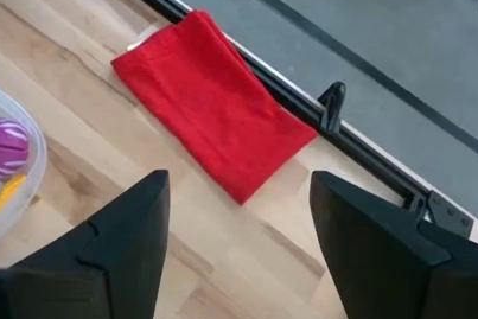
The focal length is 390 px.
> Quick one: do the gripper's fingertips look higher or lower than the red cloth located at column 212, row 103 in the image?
In the image, the gripper's fingertips appear lower than the red cloth located at column 212, row 103.
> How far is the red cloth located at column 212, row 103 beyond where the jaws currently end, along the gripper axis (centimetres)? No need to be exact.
Approximately 34 centimetres.
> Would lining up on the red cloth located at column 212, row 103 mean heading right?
No.
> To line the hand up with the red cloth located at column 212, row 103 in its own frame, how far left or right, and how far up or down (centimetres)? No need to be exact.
1 centimetre to the left, then 9 centimetres down.
